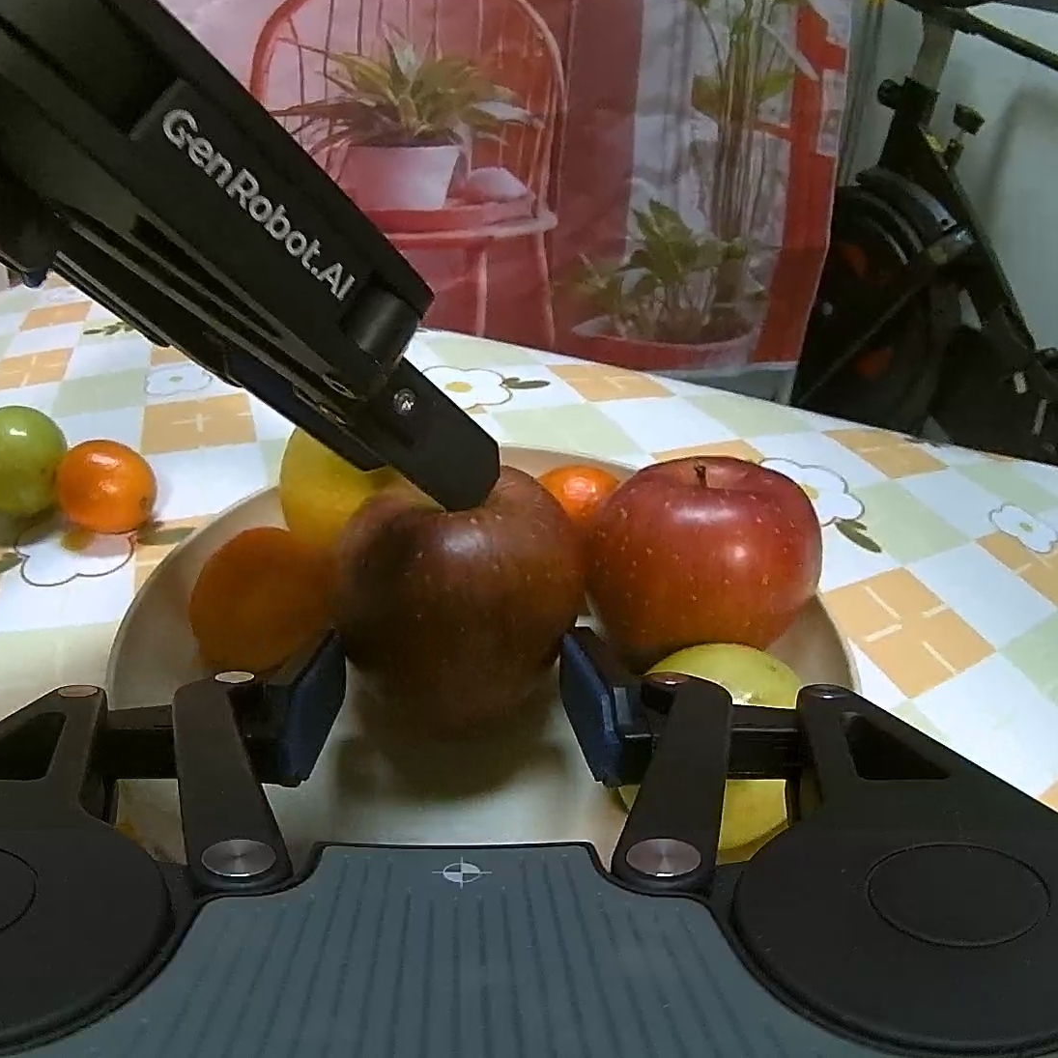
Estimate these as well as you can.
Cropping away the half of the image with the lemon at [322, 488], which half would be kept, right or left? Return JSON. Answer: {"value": "right"}
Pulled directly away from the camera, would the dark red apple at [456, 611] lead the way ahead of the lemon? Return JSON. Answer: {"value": "no"}
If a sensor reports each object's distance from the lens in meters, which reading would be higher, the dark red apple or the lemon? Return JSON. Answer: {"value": "the lemon"}
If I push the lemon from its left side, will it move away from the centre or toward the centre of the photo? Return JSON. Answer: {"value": "toward the centre"}
